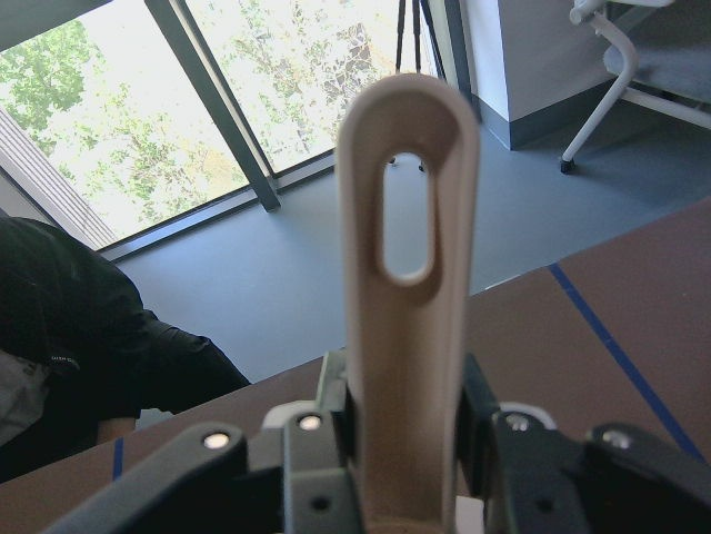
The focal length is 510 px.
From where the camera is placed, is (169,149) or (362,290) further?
(169,149)

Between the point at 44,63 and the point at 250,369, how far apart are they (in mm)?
1251

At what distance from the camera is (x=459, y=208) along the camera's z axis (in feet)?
0.378

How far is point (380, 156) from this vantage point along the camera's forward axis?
0.405 ft

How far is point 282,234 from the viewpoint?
206.7 centimetres

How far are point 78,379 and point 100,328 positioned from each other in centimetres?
8.8

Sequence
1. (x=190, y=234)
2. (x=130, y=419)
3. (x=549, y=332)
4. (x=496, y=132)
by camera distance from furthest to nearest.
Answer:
(x=190, y=234)
(x=496, y=132)
(x=130, y=419)
(x=549, y=332)

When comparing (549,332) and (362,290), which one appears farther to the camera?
(549,332)

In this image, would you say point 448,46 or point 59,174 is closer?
point 448,46

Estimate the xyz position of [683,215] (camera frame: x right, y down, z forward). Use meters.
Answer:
(0.323, -0.050, 0.512)

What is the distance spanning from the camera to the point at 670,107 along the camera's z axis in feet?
4.335

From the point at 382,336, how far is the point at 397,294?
0.039 feet

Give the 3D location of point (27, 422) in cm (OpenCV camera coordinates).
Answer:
(-49.3, 23.2, 75.7)

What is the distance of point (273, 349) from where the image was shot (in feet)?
5.463

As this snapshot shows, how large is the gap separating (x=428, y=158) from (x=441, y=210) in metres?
0.013

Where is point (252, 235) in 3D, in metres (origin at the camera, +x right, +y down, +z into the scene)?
(-0.444, -0.124, 2.120)

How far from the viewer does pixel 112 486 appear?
0.286 ft

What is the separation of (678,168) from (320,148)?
135.8 centimetres

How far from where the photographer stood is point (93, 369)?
2.781 feet

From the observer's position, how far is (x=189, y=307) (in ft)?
6.318

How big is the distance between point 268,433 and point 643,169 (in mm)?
1880

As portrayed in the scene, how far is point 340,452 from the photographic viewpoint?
0.098 m

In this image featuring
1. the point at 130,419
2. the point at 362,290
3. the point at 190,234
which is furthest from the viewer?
the point at 190,234
